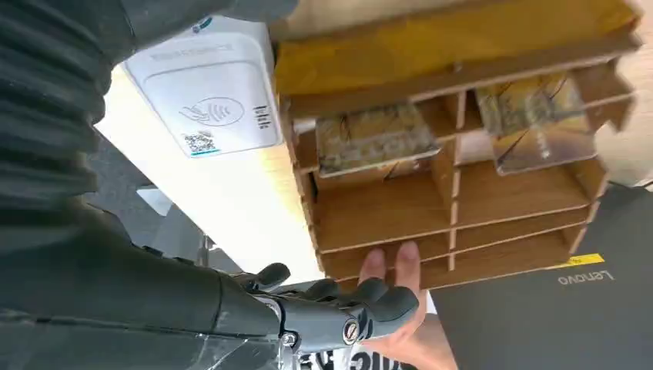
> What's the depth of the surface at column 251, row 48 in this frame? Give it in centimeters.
16.1 centimeters
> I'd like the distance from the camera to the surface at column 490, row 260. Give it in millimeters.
269 millimeters
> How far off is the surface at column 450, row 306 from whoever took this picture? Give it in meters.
0.386 meters
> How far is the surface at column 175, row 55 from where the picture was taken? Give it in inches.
6.2 inches
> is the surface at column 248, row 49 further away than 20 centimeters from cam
No
